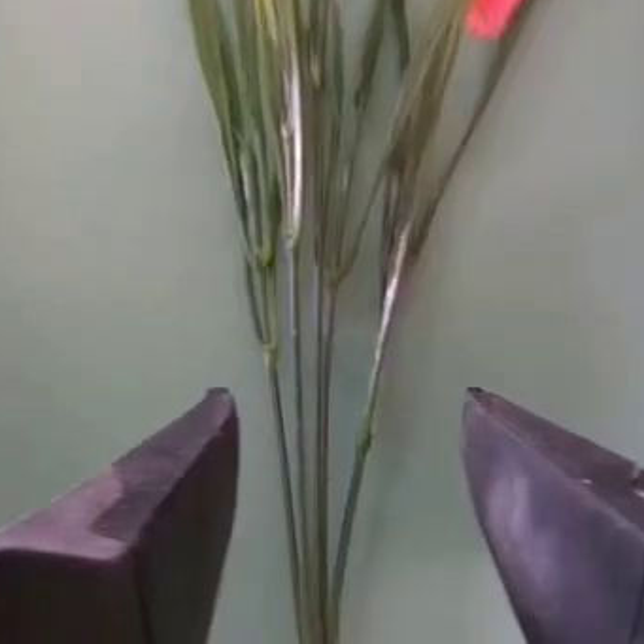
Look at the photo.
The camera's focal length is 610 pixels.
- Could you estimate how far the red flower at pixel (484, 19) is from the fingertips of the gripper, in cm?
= 10.5
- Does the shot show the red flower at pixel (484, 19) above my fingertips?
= yes
